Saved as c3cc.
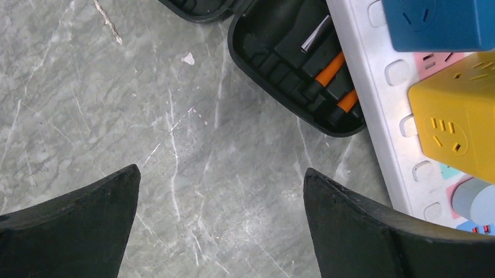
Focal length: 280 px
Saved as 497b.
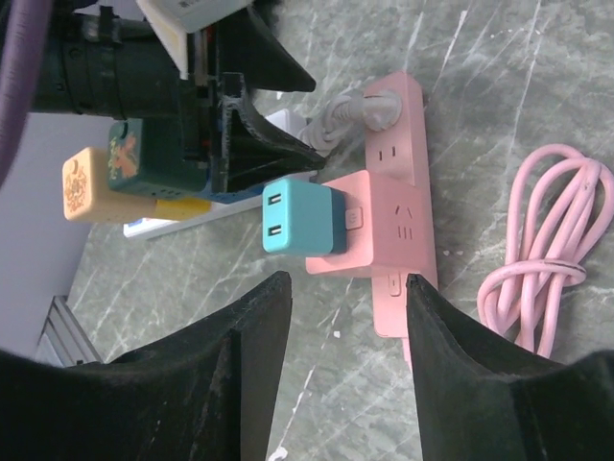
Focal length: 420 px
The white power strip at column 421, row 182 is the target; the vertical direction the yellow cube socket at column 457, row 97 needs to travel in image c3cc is down.
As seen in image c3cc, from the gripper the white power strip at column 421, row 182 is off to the right.
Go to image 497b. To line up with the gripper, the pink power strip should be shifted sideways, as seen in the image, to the left.
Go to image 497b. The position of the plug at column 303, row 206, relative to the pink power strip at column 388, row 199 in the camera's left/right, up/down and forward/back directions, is 2 inches left, 0 inches down and 1 inch back.
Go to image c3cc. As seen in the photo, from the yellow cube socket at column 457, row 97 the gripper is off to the left.
